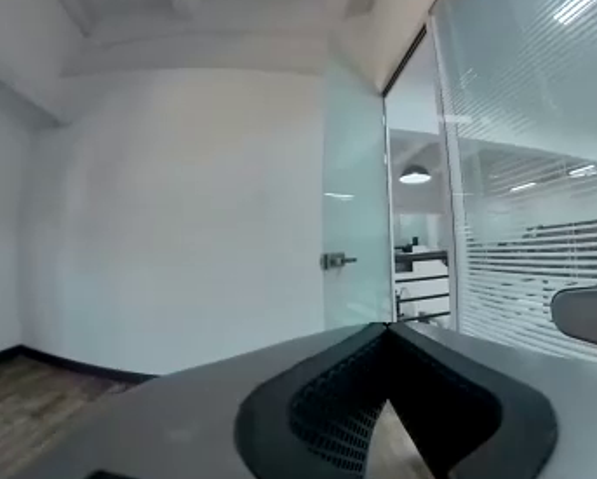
Looking at this photo, what's the depth of the spot at (286, 244)?

1.99 metres

Looking at this photo, what's the depth of the spot at (420, 4)?

1.06 metres

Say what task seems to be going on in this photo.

Possibly approaching or passing through a doorway

Measure the straight-line distance from the spot at (263, 138) to the door at (354, 202).

0.98 metres

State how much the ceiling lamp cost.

Can't tell from the photo

Find out if the door at (354, 202) is farther than 0.9 metres from the camera

yes

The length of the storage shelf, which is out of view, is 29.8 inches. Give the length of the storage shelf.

29.8 inches

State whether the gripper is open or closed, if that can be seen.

Can't tell; no fingers clearly visible

